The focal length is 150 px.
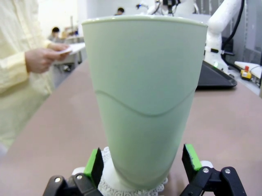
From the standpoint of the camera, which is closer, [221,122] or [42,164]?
[42,164]

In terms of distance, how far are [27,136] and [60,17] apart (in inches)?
181.28

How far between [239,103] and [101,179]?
0.343 m

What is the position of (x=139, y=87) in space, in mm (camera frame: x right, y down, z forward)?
(4, -6, 76)

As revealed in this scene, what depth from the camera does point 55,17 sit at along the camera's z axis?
138.49 inches

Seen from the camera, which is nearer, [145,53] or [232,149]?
[145,53]

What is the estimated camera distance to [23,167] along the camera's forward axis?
155mm

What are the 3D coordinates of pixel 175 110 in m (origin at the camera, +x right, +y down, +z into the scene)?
(0.027, 0.006, 0.088)

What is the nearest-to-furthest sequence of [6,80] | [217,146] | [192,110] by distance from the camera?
[217,146], [192,110], [6,80]

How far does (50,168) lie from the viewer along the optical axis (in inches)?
6.35

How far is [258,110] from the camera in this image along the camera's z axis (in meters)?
0.265

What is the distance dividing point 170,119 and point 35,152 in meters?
0.205

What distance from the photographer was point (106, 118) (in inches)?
4.01

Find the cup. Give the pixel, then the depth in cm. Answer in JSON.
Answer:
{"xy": [143, 93], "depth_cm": 7.7}

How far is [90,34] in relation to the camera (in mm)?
73

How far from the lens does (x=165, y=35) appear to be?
0.061 metres

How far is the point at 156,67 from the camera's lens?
6.9cm

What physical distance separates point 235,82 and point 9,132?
0.786 m
